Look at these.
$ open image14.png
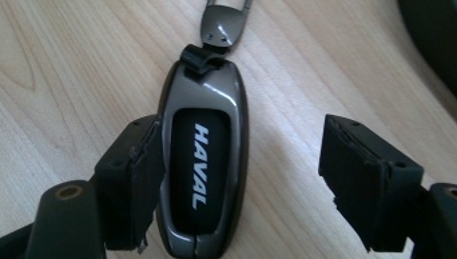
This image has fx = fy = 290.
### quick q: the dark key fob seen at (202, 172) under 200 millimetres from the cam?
yes

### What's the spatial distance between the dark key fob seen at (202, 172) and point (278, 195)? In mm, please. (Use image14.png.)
approx 41 millimetres

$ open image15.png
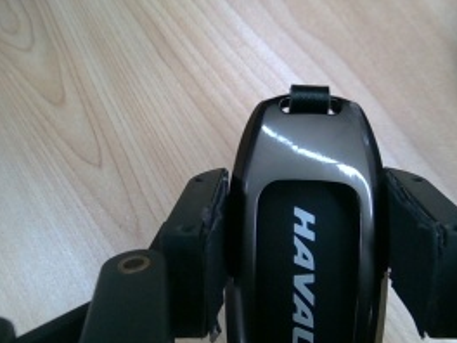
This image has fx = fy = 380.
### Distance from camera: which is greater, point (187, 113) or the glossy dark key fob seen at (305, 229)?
Point (187, 113) is farther.

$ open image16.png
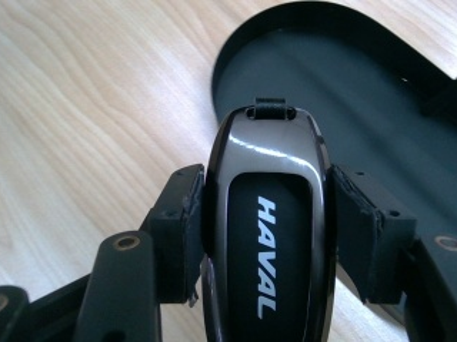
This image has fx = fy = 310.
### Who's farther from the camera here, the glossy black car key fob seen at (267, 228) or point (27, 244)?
It's point (27, 244).

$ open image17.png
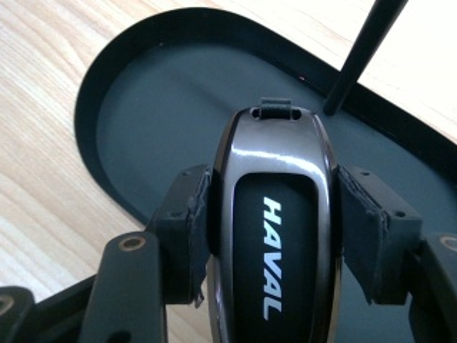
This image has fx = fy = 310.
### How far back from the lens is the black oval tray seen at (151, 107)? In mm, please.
The camera is 237 millimetres from the black oval tray seen at (151, 107).

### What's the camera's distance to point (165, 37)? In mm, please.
245 millimetres or so.

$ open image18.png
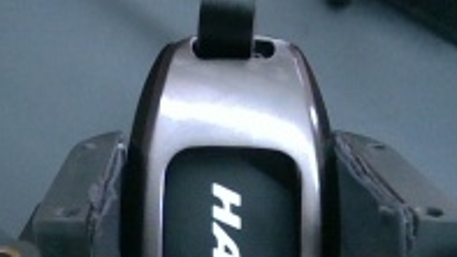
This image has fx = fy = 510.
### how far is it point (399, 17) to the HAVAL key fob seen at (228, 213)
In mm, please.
Straight line: 116 millimetres.

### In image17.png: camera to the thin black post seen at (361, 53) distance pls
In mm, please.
158 millimetres, roughly.

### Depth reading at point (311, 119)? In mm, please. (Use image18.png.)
It's 95 millimetres away.

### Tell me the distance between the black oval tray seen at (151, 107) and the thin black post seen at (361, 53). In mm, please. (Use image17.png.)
Close to 150 millimetres.

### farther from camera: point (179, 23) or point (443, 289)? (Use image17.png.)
Point (179, 23) is farther.

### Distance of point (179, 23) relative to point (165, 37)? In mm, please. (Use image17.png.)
Somewhere around 18 millimetres.

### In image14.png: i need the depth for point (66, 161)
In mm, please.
That's 139 millimetres.

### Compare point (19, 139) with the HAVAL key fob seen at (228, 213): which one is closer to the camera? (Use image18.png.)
The HAVAL key fob seen at (228, 213) is nearer.

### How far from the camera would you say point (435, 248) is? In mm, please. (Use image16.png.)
About 62 millimetres.

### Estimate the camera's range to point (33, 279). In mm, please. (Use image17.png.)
About 210 millimetres from the camera.

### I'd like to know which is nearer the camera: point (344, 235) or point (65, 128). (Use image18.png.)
Point (344, 235) sits closer.

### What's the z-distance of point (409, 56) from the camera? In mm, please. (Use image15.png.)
That's 175 millimetres.

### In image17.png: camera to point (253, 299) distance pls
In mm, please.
Roughly 87 millimetres.

